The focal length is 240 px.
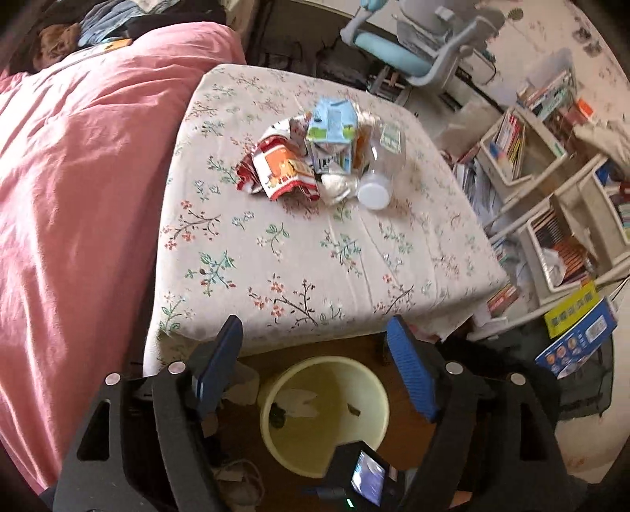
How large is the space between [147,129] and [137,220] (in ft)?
0.407

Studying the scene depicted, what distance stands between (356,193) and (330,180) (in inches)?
1.54

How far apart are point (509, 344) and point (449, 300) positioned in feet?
2.840

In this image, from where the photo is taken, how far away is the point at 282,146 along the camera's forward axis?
24.4cm

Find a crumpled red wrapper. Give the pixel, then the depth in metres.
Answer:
(276, 169), 0.231 metres

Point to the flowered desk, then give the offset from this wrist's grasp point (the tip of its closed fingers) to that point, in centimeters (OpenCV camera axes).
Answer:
(299, 252), offset (-1.2, -3.8, 9.5)

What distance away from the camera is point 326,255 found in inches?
9.21

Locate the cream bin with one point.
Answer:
(276, 445)

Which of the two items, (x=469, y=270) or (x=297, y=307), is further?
(x=469, y=270)

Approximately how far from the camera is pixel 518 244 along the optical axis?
2.353 ft

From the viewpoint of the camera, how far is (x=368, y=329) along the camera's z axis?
0.245m

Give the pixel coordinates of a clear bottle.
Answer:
(384, 162)

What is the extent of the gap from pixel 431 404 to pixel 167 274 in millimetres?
194

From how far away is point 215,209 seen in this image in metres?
0.215

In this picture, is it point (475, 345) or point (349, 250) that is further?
point (475, 345)

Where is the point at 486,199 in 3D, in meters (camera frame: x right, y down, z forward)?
(0.713, -0.235, 0.794)

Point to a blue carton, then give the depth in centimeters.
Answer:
(331, 134), 25.9 centimeters

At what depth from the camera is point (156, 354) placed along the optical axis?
0.529ft

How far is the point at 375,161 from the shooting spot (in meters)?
0.277

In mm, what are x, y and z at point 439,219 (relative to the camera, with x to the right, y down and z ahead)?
(194, -56, 335)

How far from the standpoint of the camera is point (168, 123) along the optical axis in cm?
25.1

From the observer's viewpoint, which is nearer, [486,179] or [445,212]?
[445,212]
